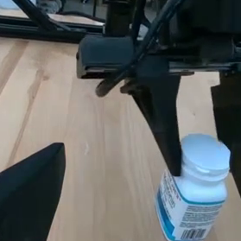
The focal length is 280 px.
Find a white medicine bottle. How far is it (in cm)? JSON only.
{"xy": [196, 188], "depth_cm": 19.8}
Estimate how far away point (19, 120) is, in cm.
33.4
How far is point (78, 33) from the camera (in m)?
0.55
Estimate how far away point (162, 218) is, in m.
0.23
